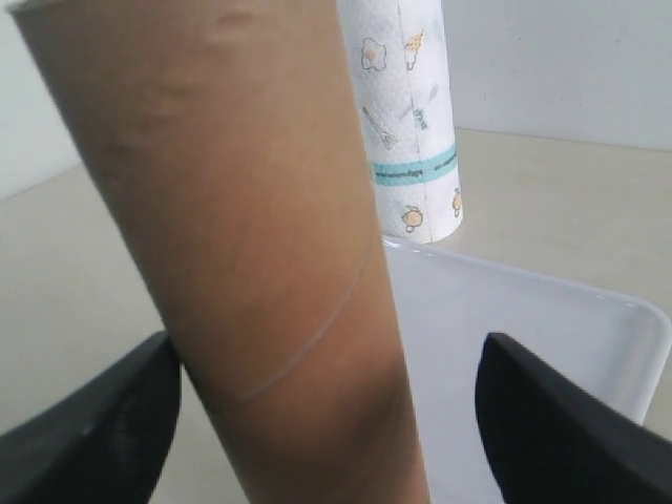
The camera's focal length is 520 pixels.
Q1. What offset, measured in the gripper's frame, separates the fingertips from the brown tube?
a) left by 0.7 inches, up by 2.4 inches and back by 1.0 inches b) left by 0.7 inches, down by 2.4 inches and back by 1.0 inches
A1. a

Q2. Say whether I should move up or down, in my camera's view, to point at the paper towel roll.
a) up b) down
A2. a

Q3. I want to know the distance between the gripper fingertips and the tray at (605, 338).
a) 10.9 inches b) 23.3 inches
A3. a

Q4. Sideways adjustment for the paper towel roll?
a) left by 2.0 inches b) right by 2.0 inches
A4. b

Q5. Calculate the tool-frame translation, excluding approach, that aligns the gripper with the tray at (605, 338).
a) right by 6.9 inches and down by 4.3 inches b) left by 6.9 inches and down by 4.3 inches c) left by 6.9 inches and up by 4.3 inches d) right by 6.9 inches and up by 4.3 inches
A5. a

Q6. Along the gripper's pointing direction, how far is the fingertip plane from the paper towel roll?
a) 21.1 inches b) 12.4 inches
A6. b

